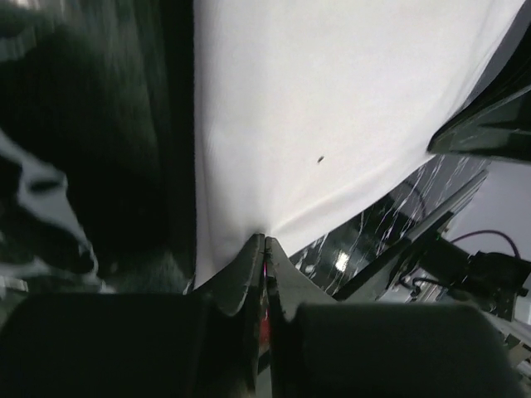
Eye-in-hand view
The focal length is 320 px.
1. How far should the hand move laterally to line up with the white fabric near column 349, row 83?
Approximately 3.9 cm to the right.
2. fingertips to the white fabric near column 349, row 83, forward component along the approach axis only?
Around 5.3 cm forward.
